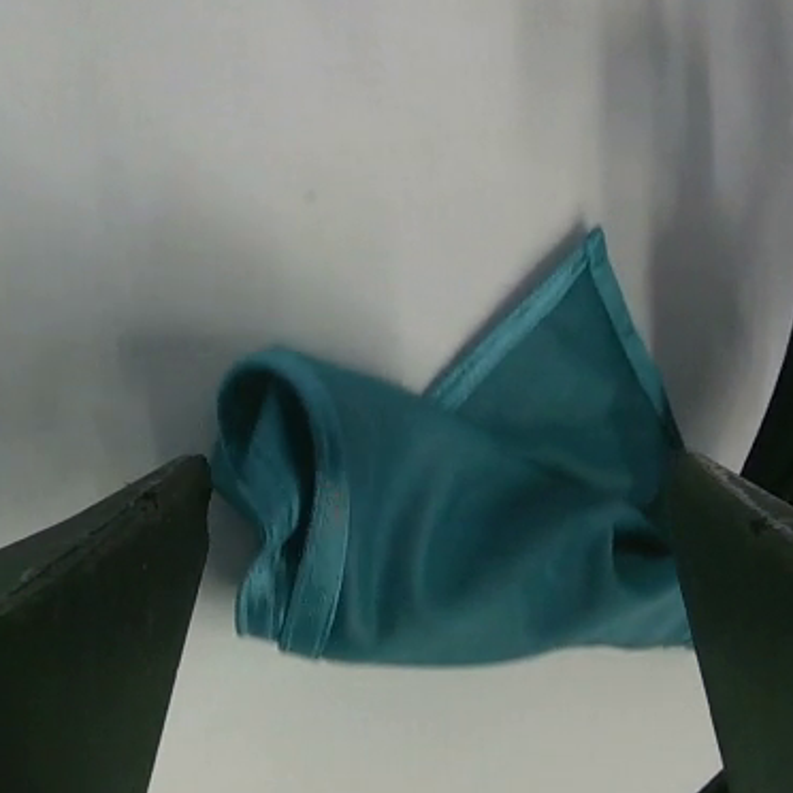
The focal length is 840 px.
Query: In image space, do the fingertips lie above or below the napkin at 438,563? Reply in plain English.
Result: The fingertips appear above the napkin at 438,563 in the photo.
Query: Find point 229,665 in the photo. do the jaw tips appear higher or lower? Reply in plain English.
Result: In the photo, the jaw tips appear higher than point 229,665.
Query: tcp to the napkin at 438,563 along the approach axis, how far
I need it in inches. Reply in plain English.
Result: The napkin at 438,563 is 0.5 in ahead.
